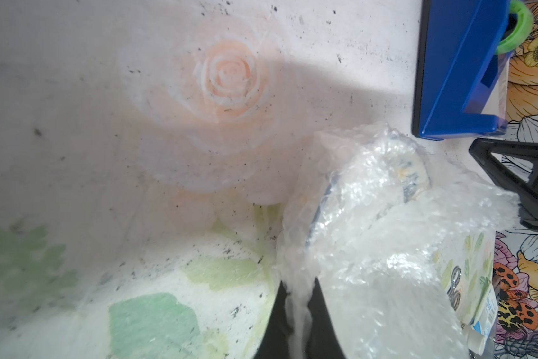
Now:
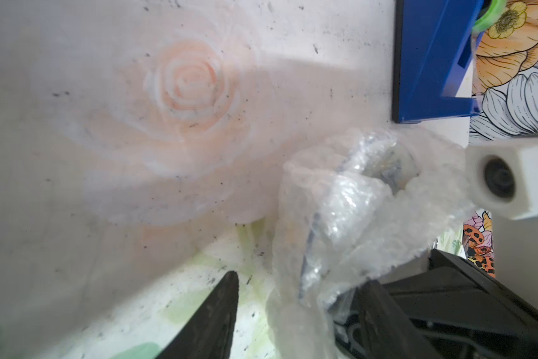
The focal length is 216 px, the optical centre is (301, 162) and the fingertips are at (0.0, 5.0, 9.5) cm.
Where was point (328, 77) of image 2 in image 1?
[349, 85]
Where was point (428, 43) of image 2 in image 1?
[451, 60]
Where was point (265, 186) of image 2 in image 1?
[283, 174]
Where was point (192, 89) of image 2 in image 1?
[230, 80]
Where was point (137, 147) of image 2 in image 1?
[182, 121]
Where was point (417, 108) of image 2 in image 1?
[439, 121]
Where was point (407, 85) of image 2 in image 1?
[429, 99]
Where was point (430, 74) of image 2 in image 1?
[452, 89]
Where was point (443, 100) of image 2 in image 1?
[466, 115]
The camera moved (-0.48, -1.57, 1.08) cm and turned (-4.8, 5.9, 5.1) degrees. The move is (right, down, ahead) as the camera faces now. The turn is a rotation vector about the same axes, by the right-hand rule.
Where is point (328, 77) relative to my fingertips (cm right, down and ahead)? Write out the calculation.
Same point in image 1: (349, 85)
Lens distortion: small
With the camera's turn undone = (349, 85) rotated by (4.8, -5.9, -5.1) degrees = (319, 62)
Disparity in y = 62 - 77 = -15 px
Pixels from centre = 62 - 162 = -100 px
Depth = (focal length · move down - pixels from centre · move ahead) / disparity = (216 · (-1.57) - (-100) · 1.08) / (-15) = (-339.12 - (-108)) / (-15) = -231.12 / (-15) = 15.4 cm
Right of the camera ≈ 1.9 cm
Down from the camera ≈ -5.7 cm
Offset = (right, down, depth) - fingertips = (1.9, -5.7, 15.4) - (0.0, 5.0, 9.5) = (1.9, -10.7, 5.9) cm
Between the fingers? no
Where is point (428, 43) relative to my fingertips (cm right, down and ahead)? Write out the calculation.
Same point in image 1: (451, 60)
Lens distortion: small, but non-square pixels can throw off triangulation
Depth by eye ≈ 19.3 cm
Right of the camera ≈ 11.3 cm
Down from the camera ≈ -10.0 cm
Offset = (right, down, depth) - fingertips = (11.3, -10.0, 19.3) - (0.0, 5.0, 9.5) = (11.3, -15.0, 9.8) cm
Between the fingers? no
